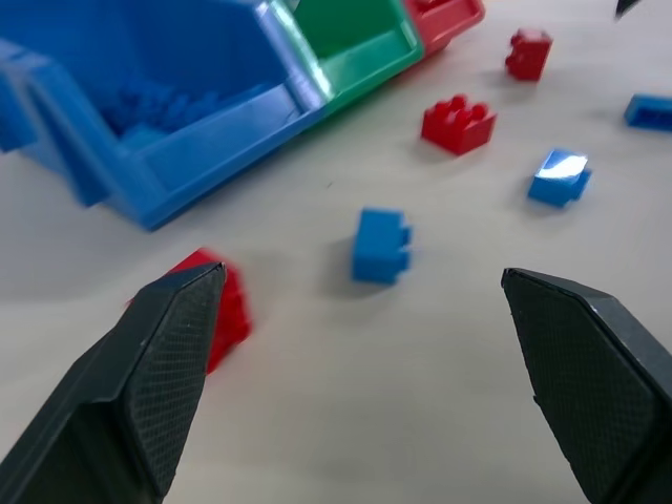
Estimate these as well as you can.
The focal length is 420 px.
Tell me the distance from the viewpoint to the point at (647, 111).
1. 0.072 metres
2. 0.267 metres
3. 0.138 metres
Answer:
2
What depth does the camera see the point at (176, 273) at?
1. 0.043 metres
2. 0.088 metres
3. 0.183 metres
Answer:
2
Of the point at (173, 389) and the point at (459, 139), which is a longer way from the camera?
1. the point at (173, 389)
2. the point at (459, 139)
Answer:
2
How much is the distance from the point at (146, 92) to the point at (173, 389)?
1. 0.801 metres
2. 0.265 metres
3. 0.461 metres
Answer:
2
Can you estimate how far the point at (21, 58) is from the point at (459, 139)?
1. 0.214 metres
2. 0.302 metres
3. 0.426 metres
Answer:
1
Roughly how much farther back than the point at (21, 58) is the point at (377, 19)?
1. 0.147 metres
2. 0.240 metres
3. 0.090 metres
Answer:
1
Tell me the distance from the camera to the point at (146, 92).
1. 0.577 metres
2. 0.278 metres
3. 1.197 metres
4. 0.134 metres
Answer:
2
What's the 3D distance the point at (647, 111) to the point at (176, 273)?
1. 0.470 metres
2. 0.313 metres
3. 0.705 metres
Answer:
2
